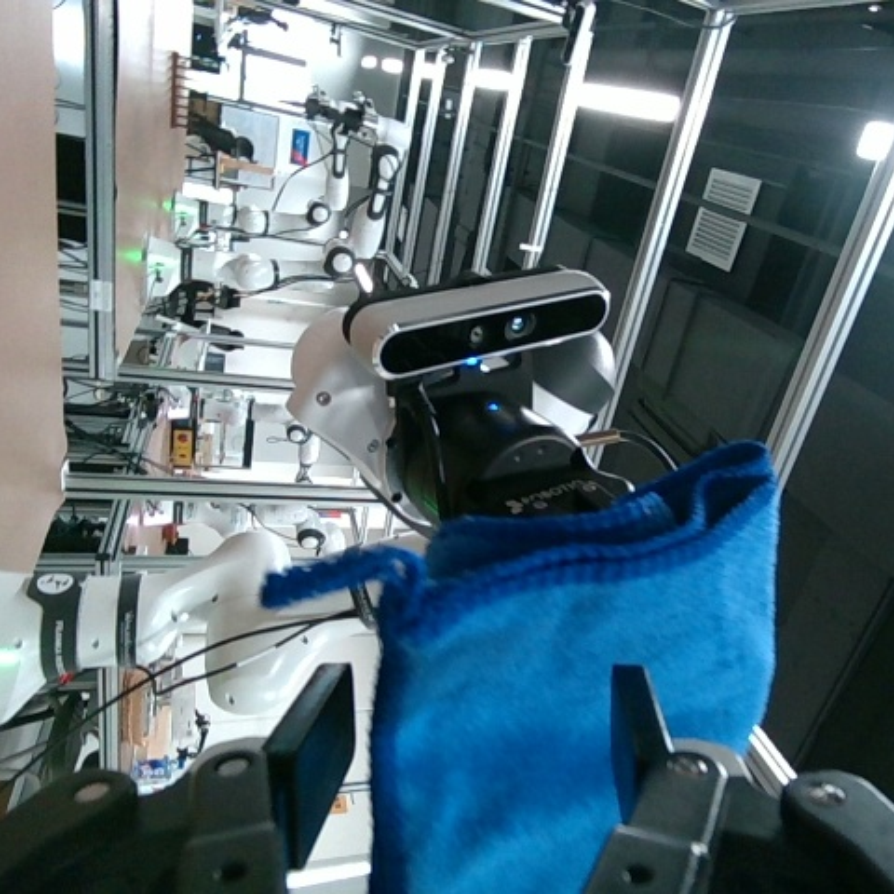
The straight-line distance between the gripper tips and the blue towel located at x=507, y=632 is 0.9in.
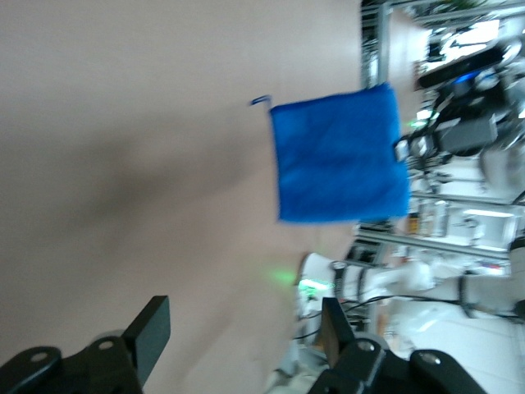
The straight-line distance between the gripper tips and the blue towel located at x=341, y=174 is 9.9in.
